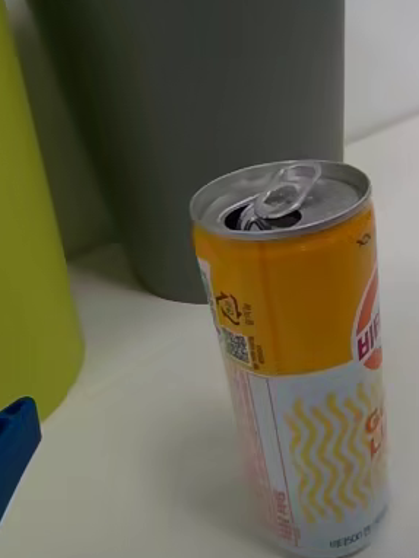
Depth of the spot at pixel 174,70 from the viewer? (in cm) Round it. 29 centimeters.
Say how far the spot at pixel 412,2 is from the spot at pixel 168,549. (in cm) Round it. 57 centimeters.
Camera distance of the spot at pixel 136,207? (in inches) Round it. 14 inches.
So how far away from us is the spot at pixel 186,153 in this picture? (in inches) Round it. 12 inches.
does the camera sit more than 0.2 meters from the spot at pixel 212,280 No.
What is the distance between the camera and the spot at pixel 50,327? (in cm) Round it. 30 centimeters.
